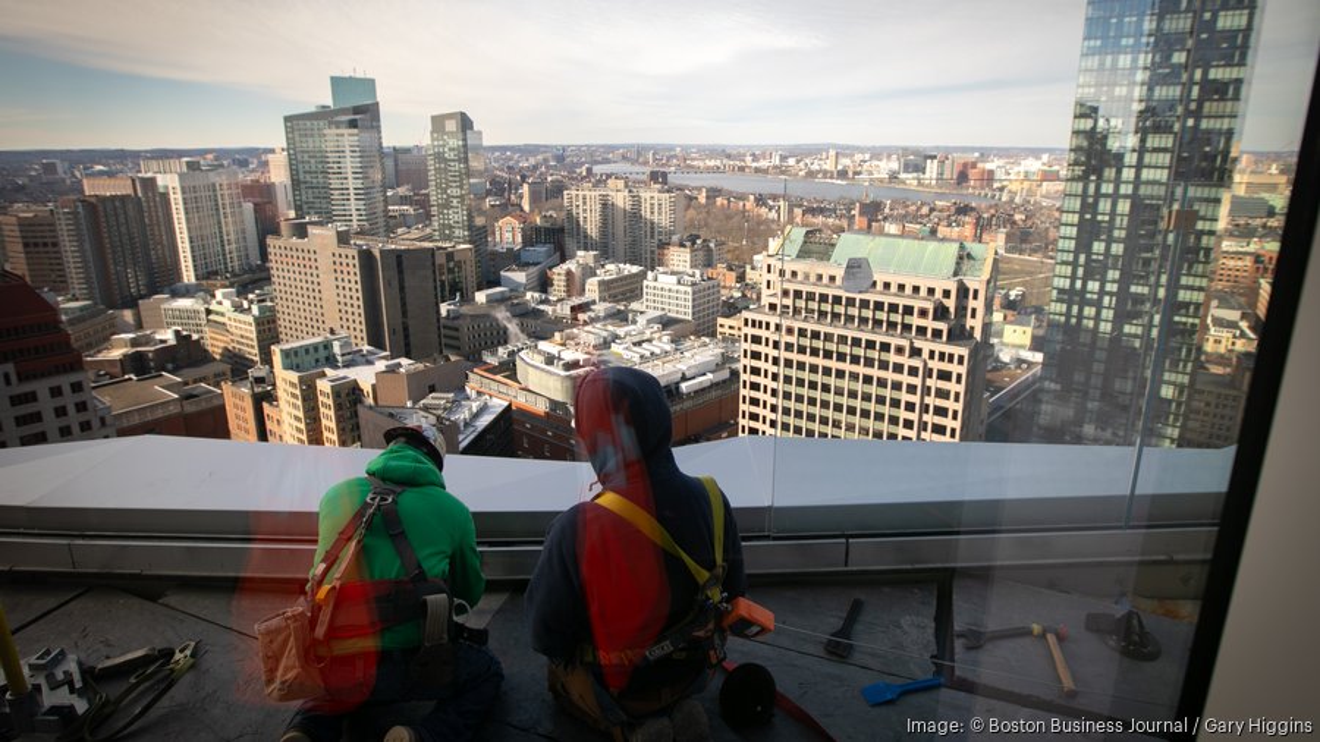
Please check if the yellow safety harness's width goes beyond 0.2 metres.
A: Yes
B: No
Answer: A
Which one is more in the foreground, the hand tool on floor at (1002, 634) or the yellow safety harness?
A: the hand tool on floor
B: the yellow safety harness
Answer: B
Please estimate the real-world length of the hand tool on floor at (1002, 634), taking its longest visible dimension.
A: 0.60 metres
B: 0.36 metres
C: 0.13 metres
D: 0.22 metres
Answer: B
